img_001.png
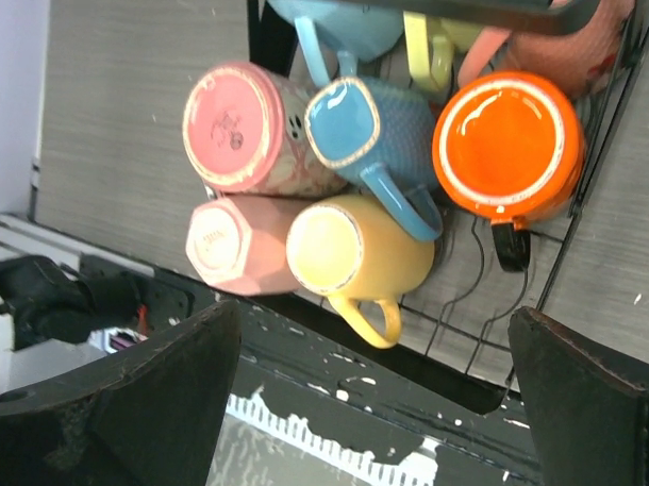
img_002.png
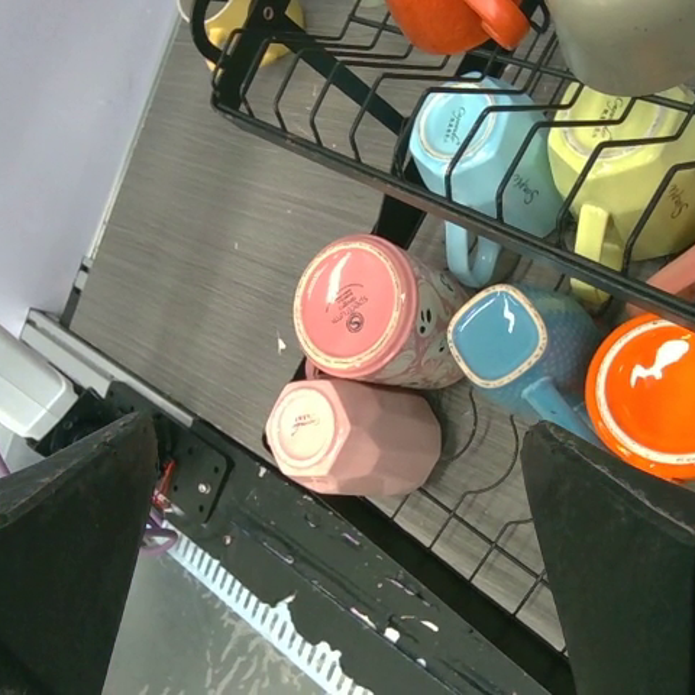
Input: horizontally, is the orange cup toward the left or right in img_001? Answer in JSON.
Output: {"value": "right"}
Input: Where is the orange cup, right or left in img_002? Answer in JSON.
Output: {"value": "right"}
